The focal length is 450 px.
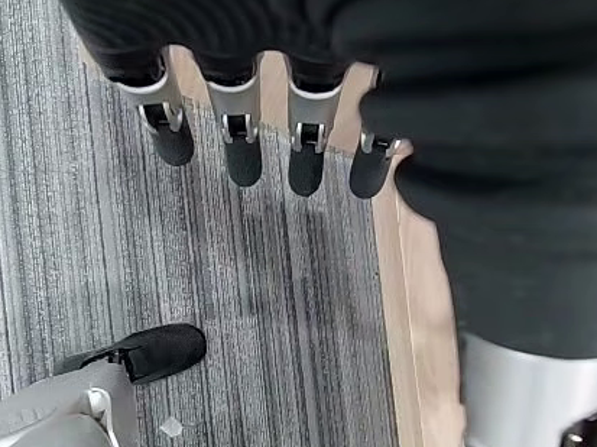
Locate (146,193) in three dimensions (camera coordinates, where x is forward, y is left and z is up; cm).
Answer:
(59.4, 19.8, 3.9)

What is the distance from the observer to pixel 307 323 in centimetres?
63.8

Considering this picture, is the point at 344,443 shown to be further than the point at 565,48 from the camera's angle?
Yes

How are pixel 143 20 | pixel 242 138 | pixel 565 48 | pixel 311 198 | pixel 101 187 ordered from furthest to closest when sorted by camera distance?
pixel 311 198
pixel 101 187
pixel 242 138
pixel 143 20
pixel 565 48

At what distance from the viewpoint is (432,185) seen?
0.07 meters

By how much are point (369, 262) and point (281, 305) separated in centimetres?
15.9

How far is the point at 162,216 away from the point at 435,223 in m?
0.56

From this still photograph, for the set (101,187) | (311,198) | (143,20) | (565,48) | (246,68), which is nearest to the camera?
(565,48)

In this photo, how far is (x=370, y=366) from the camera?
66.3cm

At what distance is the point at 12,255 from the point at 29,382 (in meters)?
0.15

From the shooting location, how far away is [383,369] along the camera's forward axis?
67.0 cm

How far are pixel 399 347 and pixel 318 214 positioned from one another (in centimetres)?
23.0

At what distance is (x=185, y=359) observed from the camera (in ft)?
1.81

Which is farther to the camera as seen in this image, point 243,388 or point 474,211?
point 243,388

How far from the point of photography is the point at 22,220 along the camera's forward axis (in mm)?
536

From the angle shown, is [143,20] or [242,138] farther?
[242,138]

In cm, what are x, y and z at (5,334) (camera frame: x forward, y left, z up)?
(50.2, 34.5, -13.0)

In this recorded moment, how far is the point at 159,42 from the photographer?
3.56 inches

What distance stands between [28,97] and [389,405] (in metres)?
0.65

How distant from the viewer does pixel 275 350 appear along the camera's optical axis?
24.10 inches

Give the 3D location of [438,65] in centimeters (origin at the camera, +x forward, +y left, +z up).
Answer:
(5.8, -1.6, 1.8)

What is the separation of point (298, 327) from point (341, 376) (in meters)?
0.10

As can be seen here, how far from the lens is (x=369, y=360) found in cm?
66.3
